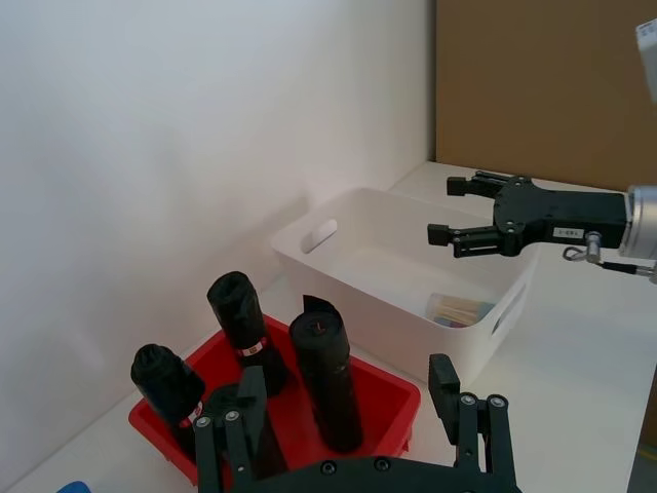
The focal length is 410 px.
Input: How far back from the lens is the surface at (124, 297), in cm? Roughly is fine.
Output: 47 centimeters, roughly.
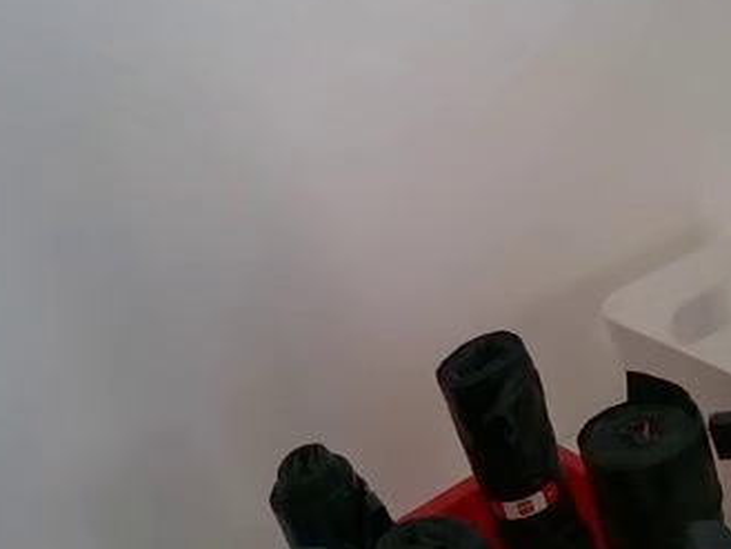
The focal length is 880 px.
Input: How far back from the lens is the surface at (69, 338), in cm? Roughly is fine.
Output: 49 centimeters, roughly.
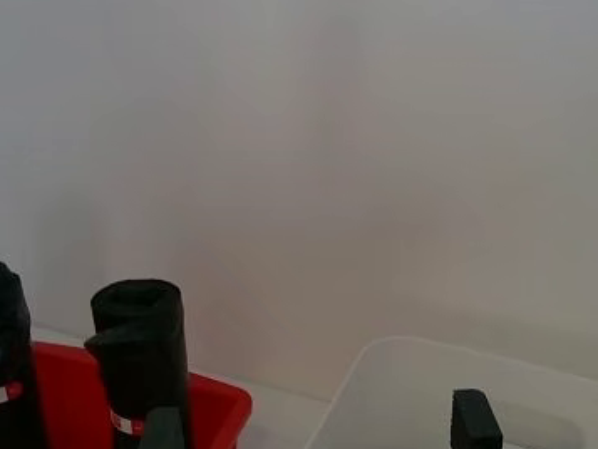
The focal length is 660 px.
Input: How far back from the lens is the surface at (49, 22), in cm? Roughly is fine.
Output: 48 centimeters, roughly.
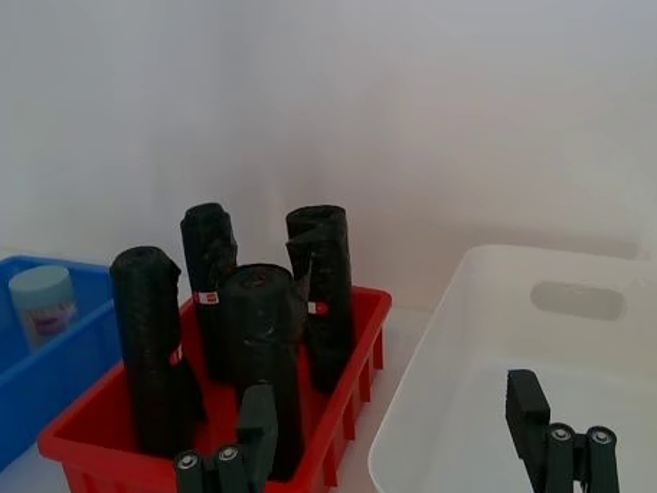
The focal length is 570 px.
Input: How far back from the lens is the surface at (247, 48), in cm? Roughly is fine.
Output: 57 centimeters, roughly.
